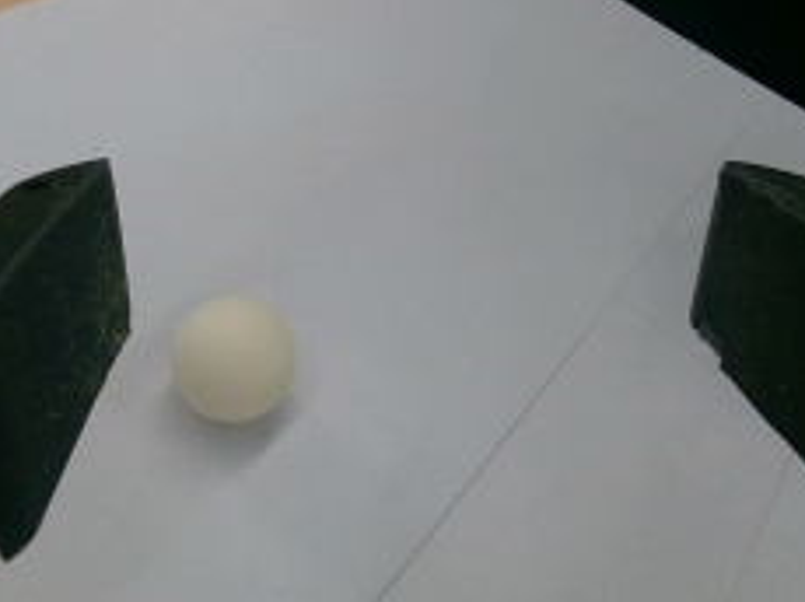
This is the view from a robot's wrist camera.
1. Is the white ball at (232,348) small enough across to fit a 8.7 cm opening?
Yes.
